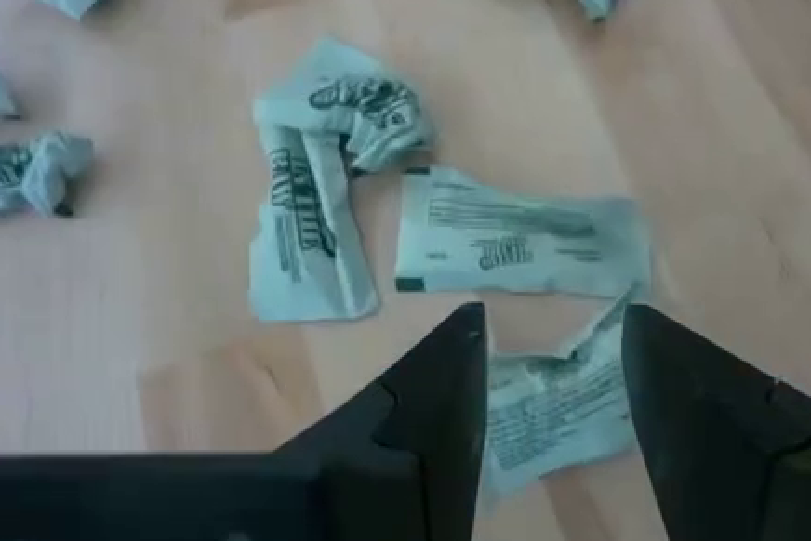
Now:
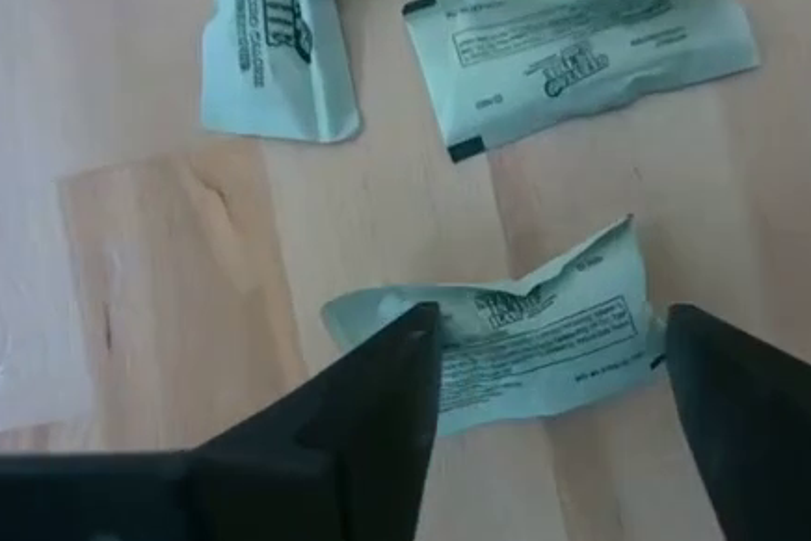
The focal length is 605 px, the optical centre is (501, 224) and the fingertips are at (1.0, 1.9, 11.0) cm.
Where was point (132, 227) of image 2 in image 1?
[199, 408]
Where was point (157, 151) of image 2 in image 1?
[217, 343]
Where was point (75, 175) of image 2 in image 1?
[150, 369]
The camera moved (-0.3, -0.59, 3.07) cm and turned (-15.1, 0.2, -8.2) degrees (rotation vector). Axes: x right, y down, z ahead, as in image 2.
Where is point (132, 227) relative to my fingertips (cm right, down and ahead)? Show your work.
Match in image 1: (199, 408)
Lens distortion: small
Corrected for the turn = (199, 408) rotated by (15.1, -0.2, 8.2) degrees = (195, 201)
Disparity in x = 195 - 132 = 63 px
Pixels from centre = 195 - 501 = -306 px
Depth = (focal length * move right - pixels from centre * move ahead) / disparity = (605 * (-0.3) - (-306) * 3.07) / 63 = (-181.5 - (-939.42)) / 63 = 757.92 / 63 = 12.0 cm
Right of the camera = (x - centre x) * depth / focal length = (132 - 501) * 12.0 / 605 = -7.3 cm
Down from the camera = (y - centre y) * depth / focal length = (227 - 224) * 12.0 / 605 = 0.1 cm
Offset = (right, down, depth) - fingertips = (-7.3, 0.1, 12.0) - (1.0, 1.9, 11.0) = (-8.3, -1.8, 1.0) cm
Between the fingers? no
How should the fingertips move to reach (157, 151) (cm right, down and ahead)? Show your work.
Match in image 1: (217, 343)
Lens distortion: small
Corrected for the turn = (217, 343) rotated by (15.1, -0.2, 8.2) degrees = (214, 141)
Disparity in x = 214 - 157 = 57 px
Pixels from centre = 214 - 501 = -287 px
Depth = (focal length * move right - pixels from centre * move ahead) / disparity = (605 * (-0.3) - (-287) * 3.07) / 57 = (-181.5 - (-881.09)) / 57 = 699.59 / 57 = 12.3 cm
Right of the camera = (x - centre x) * depth / focal length = (157 - 501) * 12.3 / 605 = -7.0 cm
Down from the camera = (y - centre y) * depth / focal length = (151 - 224) * 12.3 / 605 = -1.5 cm
Offset = (right, down, depth) - fingertips = (-7.0, -1.5, 12.3) - (1.0, 1.9, 11.0) = (-8.0, -3.4, 1.3) cm
Between the fingers? no
